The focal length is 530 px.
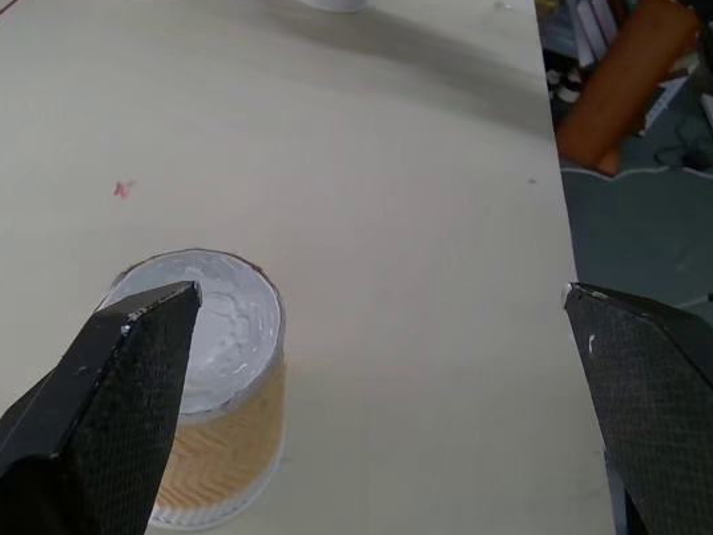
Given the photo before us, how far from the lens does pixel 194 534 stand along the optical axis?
0.190 meters

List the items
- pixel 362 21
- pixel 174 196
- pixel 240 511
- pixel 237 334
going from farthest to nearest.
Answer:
pixel 362 21 > pixel 174 196 > pixel 240 511 > pixel 237 334

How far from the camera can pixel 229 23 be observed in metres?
0.389

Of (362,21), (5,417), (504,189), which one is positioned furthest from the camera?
(362,21)

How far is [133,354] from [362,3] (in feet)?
1.438

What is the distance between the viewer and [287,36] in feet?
1.293

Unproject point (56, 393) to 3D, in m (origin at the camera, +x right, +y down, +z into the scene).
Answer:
(-0.036, 0.015, 0.062)

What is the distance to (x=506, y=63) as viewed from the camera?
443 mm

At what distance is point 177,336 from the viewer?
0.090 metres

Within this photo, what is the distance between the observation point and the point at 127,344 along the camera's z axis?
0.070 metres

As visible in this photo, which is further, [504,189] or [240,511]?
[504,189]

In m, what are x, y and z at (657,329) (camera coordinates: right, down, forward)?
(0.042, 0.009, 0.075)

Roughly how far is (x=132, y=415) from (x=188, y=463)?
9.3cm

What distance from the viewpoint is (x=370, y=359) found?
248 millimetres

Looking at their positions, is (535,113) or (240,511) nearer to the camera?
(240,511)

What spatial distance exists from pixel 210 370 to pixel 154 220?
0.495 feet

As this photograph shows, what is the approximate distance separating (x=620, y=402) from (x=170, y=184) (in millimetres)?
254

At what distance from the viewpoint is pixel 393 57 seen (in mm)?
407

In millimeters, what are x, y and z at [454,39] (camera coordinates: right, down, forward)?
(83, -195, 446)

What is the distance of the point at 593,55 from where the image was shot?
1336mm
